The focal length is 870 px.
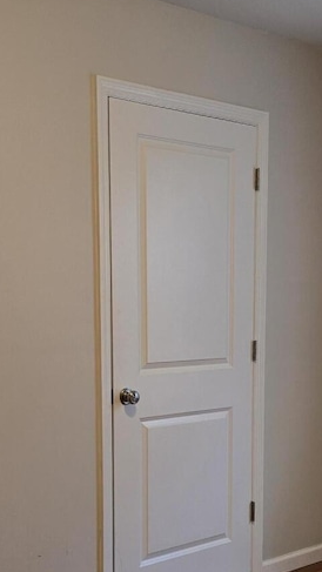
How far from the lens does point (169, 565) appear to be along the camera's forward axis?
3530 mm

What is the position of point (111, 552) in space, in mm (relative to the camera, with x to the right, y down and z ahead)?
(-200, 1047, 3305)

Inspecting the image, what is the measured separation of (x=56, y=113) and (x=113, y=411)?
111cm

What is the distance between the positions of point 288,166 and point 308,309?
0.68m

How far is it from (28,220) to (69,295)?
309mm

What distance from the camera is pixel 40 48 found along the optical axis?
3176mm

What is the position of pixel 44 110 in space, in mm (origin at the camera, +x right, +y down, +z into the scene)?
(-405, -597, 3174)

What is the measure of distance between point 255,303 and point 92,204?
3.23 feet

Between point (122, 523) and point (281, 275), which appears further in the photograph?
point (281, 275)

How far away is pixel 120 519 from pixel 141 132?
1.51 meters

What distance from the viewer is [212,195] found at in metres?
3.73

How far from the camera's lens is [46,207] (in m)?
3.16

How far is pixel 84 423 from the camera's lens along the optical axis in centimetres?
325

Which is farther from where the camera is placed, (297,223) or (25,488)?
(297,223)

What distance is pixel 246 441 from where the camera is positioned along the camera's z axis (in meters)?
3.87

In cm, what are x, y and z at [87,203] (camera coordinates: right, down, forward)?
(-27, -29, 329)

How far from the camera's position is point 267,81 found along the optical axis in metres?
3.99

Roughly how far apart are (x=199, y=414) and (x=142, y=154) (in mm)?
1088

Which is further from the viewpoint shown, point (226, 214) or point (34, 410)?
point (226, 214)

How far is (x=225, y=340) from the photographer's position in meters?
3.78

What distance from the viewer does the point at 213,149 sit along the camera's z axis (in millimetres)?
3739
